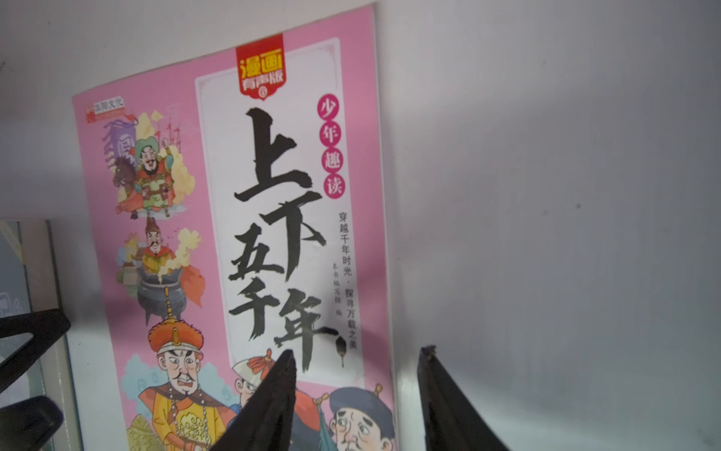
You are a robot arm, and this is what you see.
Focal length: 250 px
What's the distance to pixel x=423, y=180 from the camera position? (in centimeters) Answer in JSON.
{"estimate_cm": 9.3}
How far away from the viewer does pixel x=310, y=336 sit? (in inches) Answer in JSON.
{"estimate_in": 4.5}
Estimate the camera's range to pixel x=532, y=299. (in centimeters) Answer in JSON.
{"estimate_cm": 8.7}
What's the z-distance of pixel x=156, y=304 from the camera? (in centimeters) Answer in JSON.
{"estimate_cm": 14.3}
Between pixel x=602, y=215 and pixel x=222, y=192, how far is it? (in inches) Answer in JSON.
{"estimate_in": 5.8}
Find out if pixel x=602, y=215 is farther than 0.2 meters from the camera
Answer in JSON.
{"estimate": false}
